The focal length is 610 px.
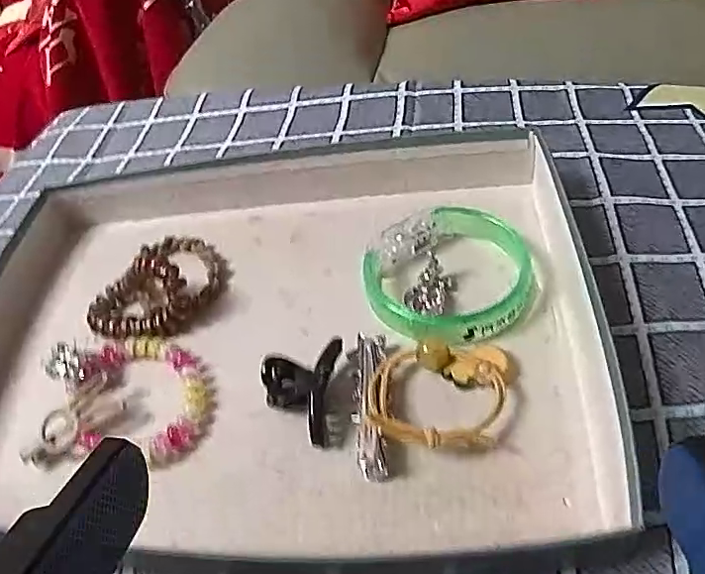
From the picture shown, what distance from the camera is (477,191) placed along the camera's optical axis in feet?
1.039

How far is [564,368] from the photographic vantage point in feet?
0.759

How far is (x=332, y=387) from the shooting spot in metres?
0.242

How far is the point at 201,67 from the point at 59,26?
12.56 inches

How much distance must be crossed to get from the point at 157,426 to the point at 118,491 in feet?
0.492

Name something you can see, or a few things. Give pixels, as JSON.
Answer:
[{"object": "green bangle", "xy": [447, 282]}]

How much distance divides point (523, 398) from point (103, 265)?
0.236 meters

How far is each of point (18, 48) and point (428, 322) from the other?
1.066 metres

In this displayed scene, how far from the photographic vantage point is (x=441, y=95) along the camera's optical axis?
401mm

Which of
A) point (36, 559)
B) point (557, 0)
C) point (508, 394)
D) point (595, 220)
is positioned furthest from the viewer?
point (557, 0)

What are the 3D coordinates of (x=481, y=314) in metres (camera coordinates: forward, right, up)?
(0.239, 0.051, -0.011)

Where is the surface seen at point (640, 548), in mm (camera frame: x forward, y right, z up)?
(176, 95, -89)

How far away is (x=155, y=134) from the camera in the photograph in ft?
1.426

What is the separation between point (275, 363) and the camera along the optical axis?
0.747 feet

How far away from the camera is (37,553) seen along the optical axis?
73mm

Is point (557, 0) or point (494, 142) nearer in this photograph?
point (494, 142)

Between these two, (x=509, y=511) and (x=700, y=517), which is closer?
(x=700, y=517)

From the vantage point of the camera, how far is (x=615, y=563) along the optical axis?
174 millimetres
